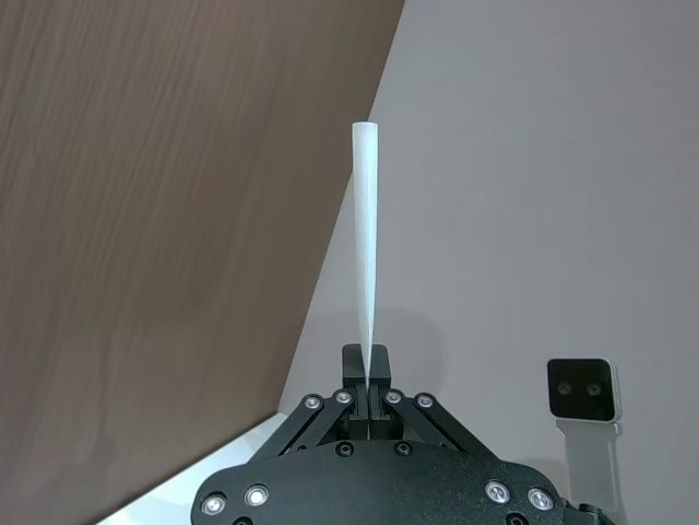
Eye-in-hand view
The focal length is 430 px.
Input: Pixel (383, 143) is how far from the camera?
[1] 42.0 cm
[2] 71.0 cm
[3] 120.1 cm
[4] 203.2 cm
Output: 2
Input: Pixel (261, 186) is how far from the camera?
[1] 48.1 cm
[2] 131.0 cm
[3] 29.2 cm
[4] 79.4 cm
Output: 1
Input: Pixel (199, 39) is how far from the camera?
[1] 32.9 cm
[2] 11.6 cm
[3] 19.5 cm
[4] 6.9 cm
Output: 1
Input: Pixel (428, 62) is how far from the camera?
[1] 318.3 cm
[2] 147.0 cm
[3] 67.9 cm
Output: 3
Input: Pixel (463, 135) is how far from the camera?
[1] 65.4 cm
[2] 129.4 cm
[3] 33.1 cm
Output: 1
Input: Pixel (285, 78) is how far from the camera?
[1] 44.9 cm
[2] 151.3 cm
[3] 82.4 cm
[4] 24.5 cm
Output: 1
Input: For this image, is pixel (304, 162) less than 30 cm away from the camera?
[1] No
[2] Yes
Output: 1
Input: Judging from the image, how far is pixel (285, 78) from pixel (199, 39)?
[1] 9.1 cm
[2] 6.3 cm
[3] 19.1 cm
[4] 13.2 cm
Output: 4
